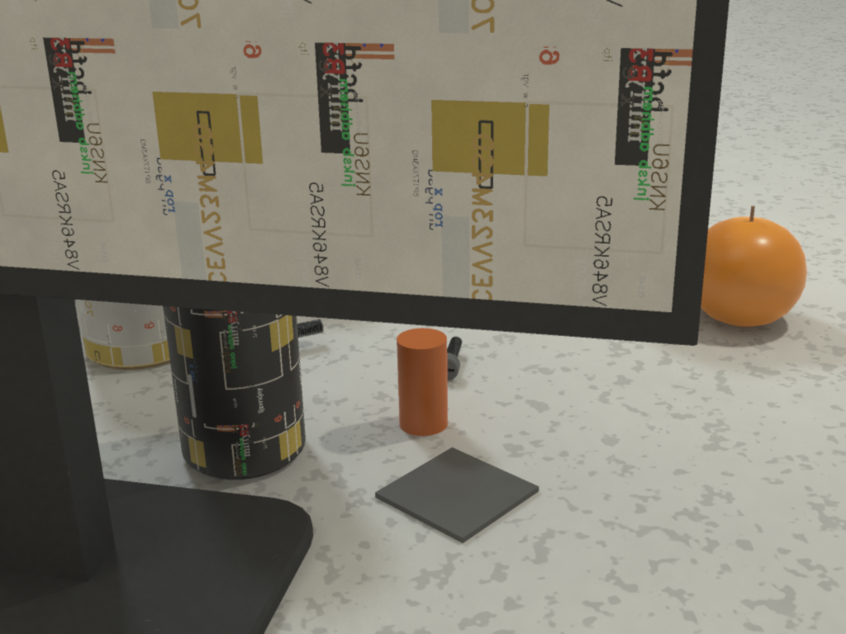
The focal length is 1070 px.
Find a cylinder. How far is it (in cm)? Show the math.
Position in the image: (422, 381)
Endpoints: (398, 382), (447, 381)
Size in pixels = sqrt((447 - 398)^2 + (382 - 381)^2) = 49 px
Real size: about 2.6 cm
Depth = focal length * real size / size in pixels = 1070 * 2.6 / 49 = 56.8 cm
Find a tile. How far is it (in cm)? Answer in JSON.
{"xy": [457, 494], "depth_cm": 53.0}
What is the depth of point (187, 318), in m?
0.514
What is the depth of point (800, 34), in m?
1.762
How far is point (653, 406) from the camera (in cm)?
61.4
